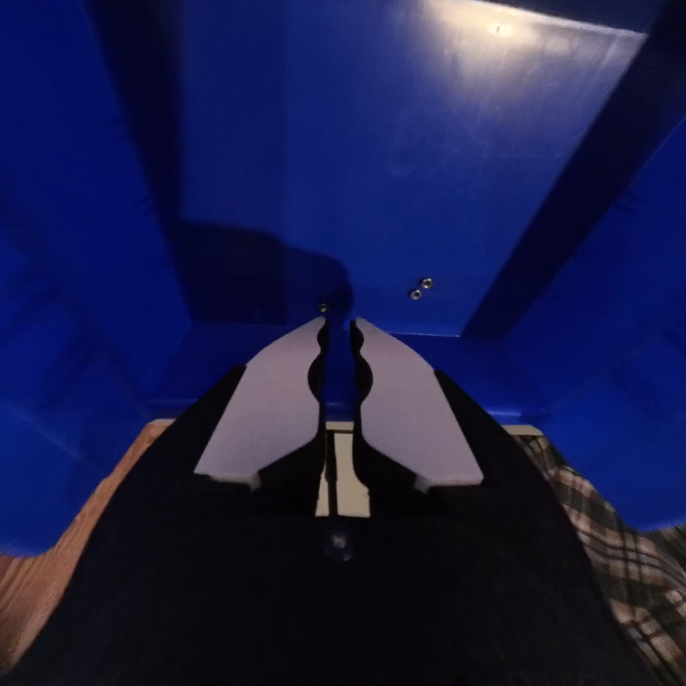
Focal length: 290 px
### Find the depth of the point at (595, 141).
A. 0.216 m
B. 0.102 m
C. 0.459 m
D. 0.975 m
B.

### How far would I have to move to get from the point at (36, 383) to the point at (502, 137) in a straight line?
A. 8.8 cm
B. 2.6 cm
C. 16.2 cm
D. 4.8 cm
C.

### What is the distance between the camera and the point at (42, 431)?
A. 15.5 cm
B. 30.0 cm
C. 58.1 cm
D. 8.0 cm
D.

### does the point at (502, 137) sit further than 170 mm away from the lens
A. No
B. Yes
A.

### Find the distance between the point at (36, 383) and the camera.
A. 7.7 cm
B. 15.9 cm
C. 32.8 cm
A.

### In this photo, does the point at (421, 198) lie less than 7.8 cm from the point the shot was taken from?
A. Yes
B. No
B.

